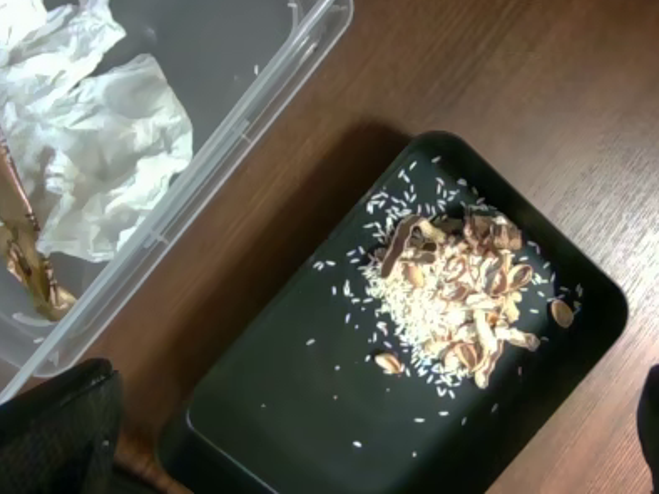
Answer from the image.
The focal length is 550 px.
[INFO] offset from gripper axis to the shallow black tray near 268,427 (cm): left by 7.5, then down by 22.8
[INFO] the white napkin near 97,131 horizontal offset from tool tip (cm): left by 16.9
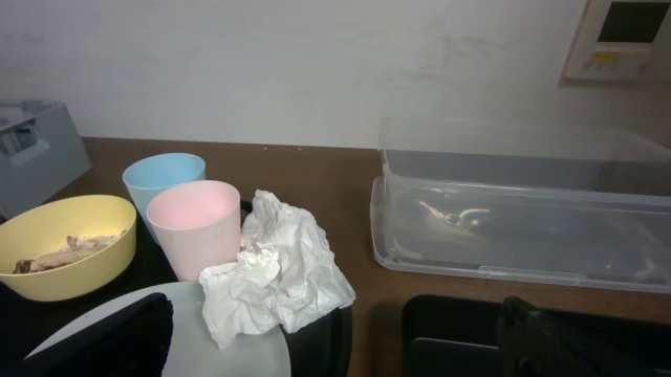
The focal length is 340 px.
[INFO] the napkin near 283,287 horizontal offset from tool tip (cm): left by 3.9
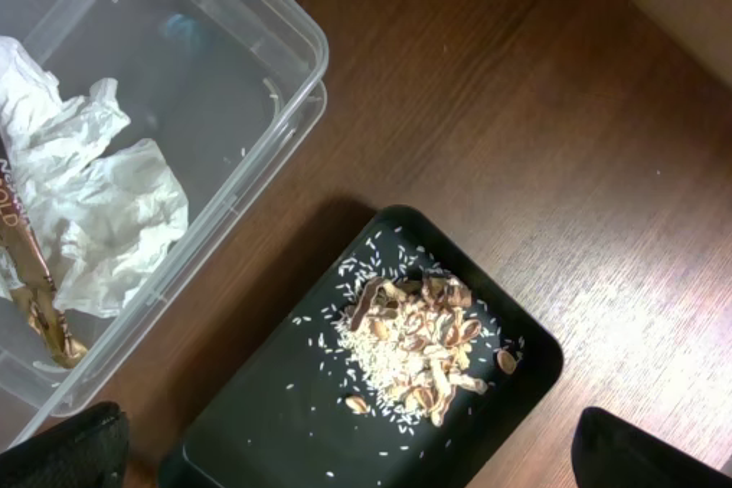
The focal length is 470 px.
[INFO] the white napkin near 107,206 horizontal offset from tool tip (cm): left by 16.9
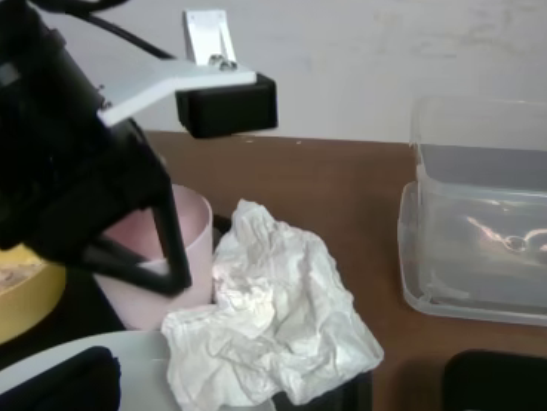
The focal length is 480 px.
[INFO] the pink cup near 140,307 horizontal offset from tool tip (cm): left by 12.3
